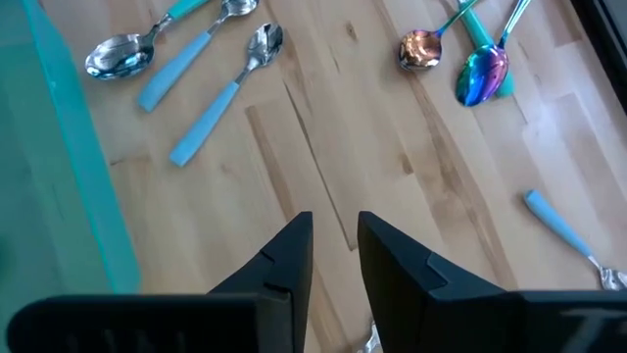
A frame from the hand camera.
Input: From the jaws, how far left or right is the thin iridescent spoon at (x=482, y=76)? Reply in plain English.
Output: 6.3 in right, approximately.
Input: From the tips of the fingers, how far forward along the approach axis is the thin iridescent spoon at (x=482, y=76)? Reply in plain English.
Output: 9.5 in.
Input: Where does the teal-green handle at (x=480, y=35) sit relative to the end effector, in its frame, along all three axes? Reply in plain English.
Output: 6.5 in right, 3.0 in up and 10.6 in forward in the gripper frame.
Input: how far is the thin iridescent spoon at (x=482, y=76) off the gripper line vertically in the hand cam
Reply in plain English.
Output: Should be 1.4 in up.
